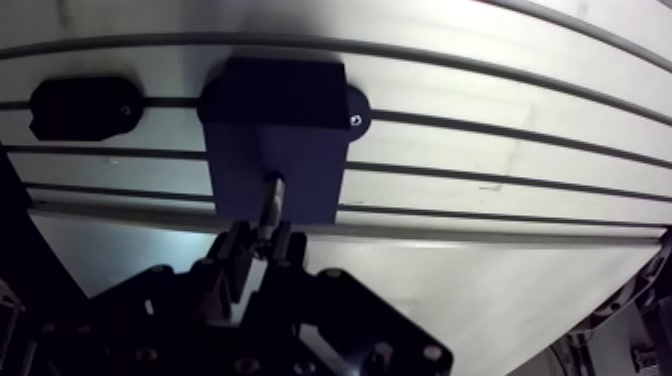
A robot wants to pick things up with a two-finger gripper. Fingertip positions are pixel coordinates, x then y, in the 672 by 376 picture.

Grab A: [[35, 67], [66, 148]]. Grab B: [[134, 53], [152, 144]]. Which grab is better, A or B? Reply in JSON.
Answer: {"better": "A", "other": "slips"}

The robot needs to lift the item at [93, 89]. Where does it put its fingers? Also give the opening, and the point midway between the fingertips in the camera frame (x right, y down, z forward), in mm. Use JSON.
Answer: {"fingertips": [[35, 63], [69, 151]], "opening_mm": 86, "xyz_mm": [-216, -69, 233]}

